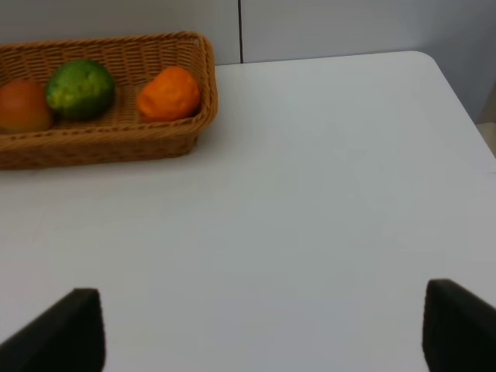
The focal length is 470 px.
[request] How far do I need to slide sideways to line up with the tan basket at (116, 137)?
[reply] That's 13.8 cm left.
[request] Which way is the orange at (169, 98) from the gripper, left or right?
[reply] Going by the photo, left.
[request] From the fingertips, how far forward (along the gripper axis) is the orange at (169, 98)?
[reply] I'd say 41.5 cm.
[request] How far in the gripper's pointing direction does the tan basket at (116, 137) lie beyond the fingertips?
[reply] About 37.1 cm, forward only.
